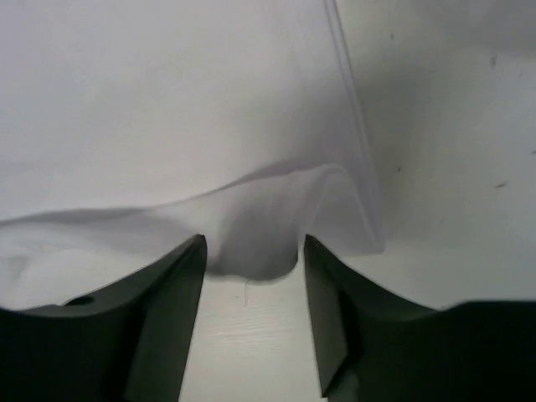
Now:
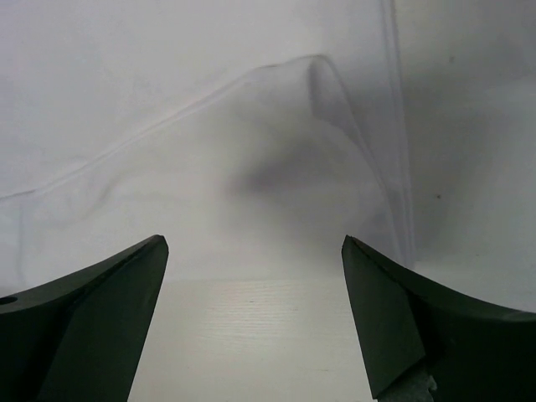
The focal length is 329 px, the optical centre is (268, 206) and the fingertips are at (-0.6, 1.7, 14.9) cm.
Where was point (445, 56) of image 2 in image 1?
[386, 36]
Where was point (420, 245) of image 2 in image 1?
[389, 219]
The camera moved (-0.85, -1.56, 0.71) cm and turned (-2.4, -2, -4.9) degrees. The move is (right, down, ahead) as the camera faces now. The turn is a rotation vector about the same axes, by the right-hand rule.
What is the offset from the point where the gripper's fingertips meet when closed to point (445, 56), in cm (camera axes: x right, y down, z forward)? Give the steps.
In image 1: (386, 36)
Lens distortion: small
With the camera's turn undone = (386, 36) rotated by (2.4, 2, 4.9) degrees = (417, 27)
Disparity in y = 27 - 56 = -29 px
Pixels from centre = 27 - 206 = -179 px
Depth = (focal length * move down - pixels from centre * move ahead) / disparity = (329 * (-1.56) - (-179) * 0.71) / (-29) = (-513.24 - (-127.09)) / (-29) = -386.15 / (-29) = 13.3 cm
Right of the camera = (x - centre x) * depth / focal length = (445 - 268) * 13.3 / 329 = 7.2 cm
Down from the camera = (y - centre y) * depth / focal length = (56 - 206) * 13.3 / 329 = -6.1 cm
From the fingertips = (right, down, depth) - fingertips = (7.2, -6.1, 13.3) - (-0.6, 1.7, 14.9) = (7.8, -7.8, -1.6) cm
Would the fingertips close on that exact spot? no
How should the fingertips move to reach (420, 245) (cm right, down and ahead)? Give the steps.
In image 1: (389, 219)
Lens distortion: small
With the camera's turn undone = (389, 219) rotated by (2.4, 2, 4.9) degrees = (401, 216)
Disparity in y = 216 - 245 = -29 px
Pixels from centre = 216 - 206 = 10 px
Depth = (focal length * move down - pixels from centre * move ahead) / disparity = (329 * (-1.56) - 10 * 0.71) / (-29) = (-513.24 - 7.1) / (-29) = -520.34 / (-29) = 17.9 cm
Right of the camera: about 8.4 cm
Down from the camera: about 2.2 cm
From the fingertips = (right, down, depth) - fingertips = (8.4, 2.2, 17.9) - (-0.6, 1.7, 14.9) = (9.0, 0.5, 3.0) cm
Would the fingertips close on that exact spot? no
